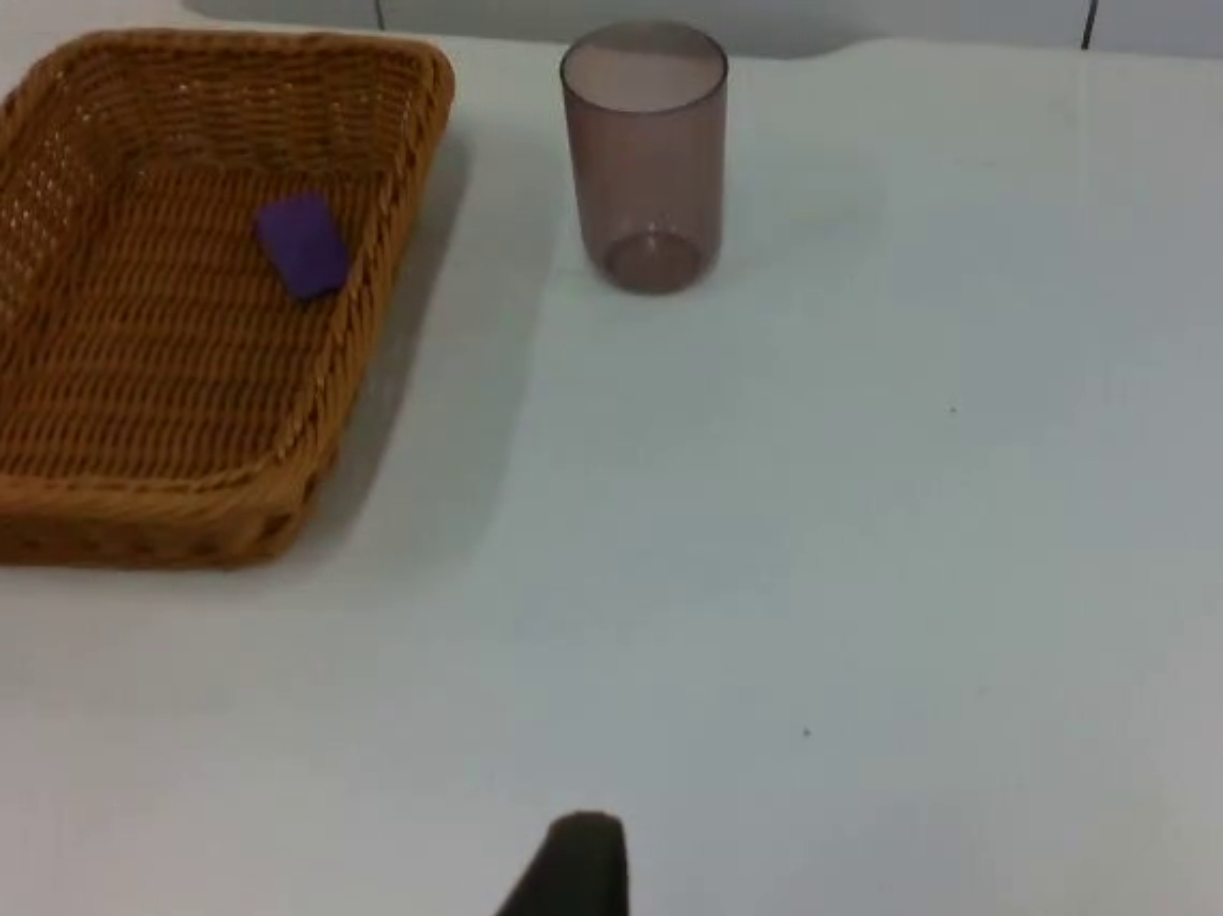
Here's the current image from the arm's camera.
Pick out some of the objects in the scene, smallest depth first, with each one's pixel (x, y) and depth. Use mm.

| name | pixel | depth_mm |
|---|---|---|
| brown wicker basket | [166, 402] | 546 |
| purple block | [299, 234] | 571 |
| translucent plastic cup | [644, 104] | 580 |

